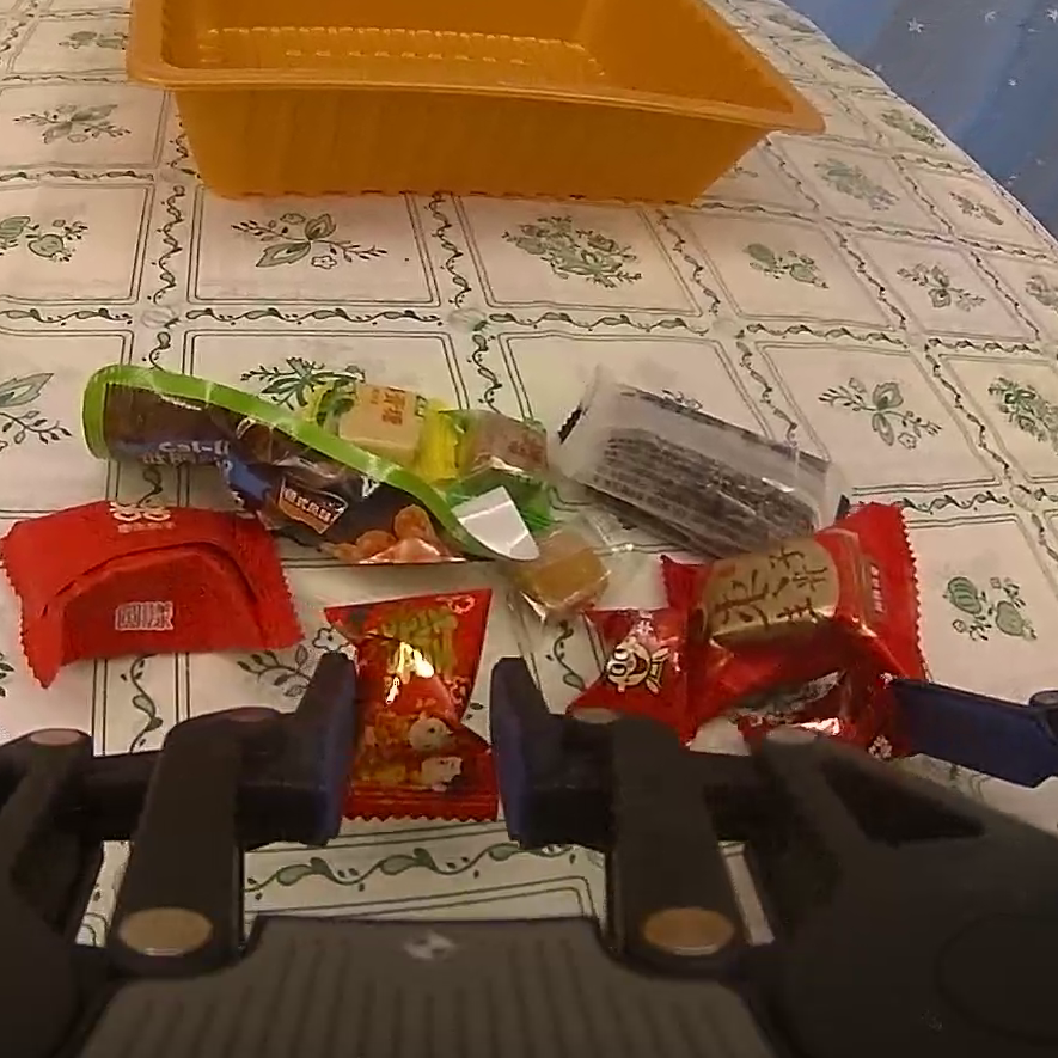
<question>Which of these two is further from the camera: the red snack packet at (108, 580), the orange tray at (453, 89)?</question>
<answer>Comparing the red snack packet at (108, 580) with the orange tray at (453, 89), the object at greater depth is the orange tray.</answer>
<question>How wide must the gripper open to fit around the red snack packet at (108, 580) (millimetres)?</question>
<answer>The physical width of the red snack packet at (108, 580) comes out to 34 mm.</answer>
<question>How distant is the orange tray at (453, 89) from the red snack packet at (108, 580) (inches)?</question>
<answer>The Euclidean distance from the red snack packet at (108, 580) to the orange tray at (453, 89) measures 7.7 in.</answer>
